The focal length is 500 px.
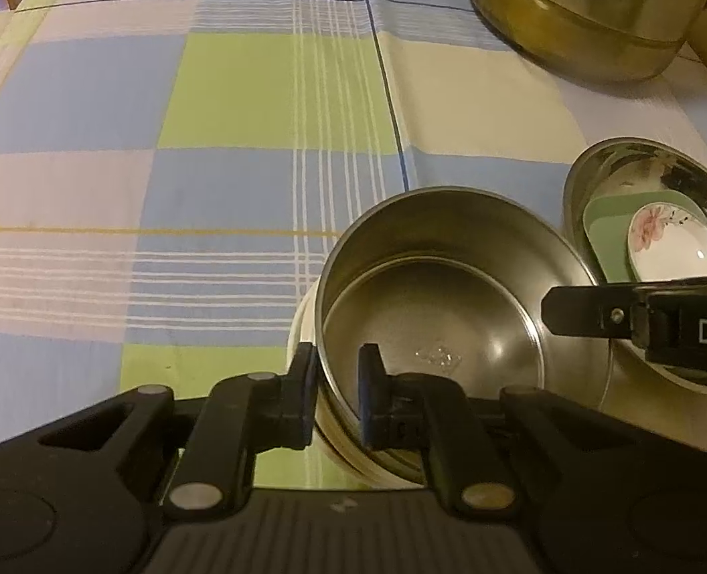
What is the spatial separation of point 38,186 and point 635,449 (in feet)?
1.208

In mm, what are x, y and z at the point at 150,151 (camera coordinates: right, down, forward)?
(-145, -95, 328)

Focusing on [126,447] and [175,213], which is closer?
[126,447]

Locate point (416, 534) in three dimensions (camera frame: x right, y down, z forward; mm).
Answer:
(8, 32, 57)

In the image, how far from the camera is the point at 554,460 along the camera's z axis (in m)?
0.070

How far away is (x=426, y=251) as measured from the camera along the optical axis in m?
0.205

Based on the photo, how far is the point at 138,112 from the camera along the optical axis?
0.345m

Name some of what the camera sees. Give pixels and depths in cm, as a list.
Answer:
- steel bowl (442, 322): 20.7 cm
- checked tablecloth (234, 96): 36.3 cm

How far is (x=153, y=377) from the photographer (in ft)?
0.841

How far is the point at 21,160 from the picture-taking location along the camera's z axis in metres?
0.310

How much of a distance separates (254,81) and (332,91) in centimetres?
6.5

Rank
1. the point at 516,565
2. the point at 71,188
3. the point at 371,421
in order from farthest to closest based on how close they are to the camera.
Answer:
the point at 71,188 > the point at 371,421 > the point at 516,565

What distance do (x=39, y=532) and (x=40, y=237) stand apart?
295 millimetres

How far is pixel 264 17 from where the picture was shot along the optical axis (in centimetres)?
41.9

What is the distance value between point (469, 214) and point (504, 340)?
56 millimetres

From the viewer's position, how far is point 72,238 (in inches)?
11.29

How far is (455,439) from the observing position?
3.19 inches

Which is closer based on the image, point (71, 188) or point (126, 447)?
point (126, 447)
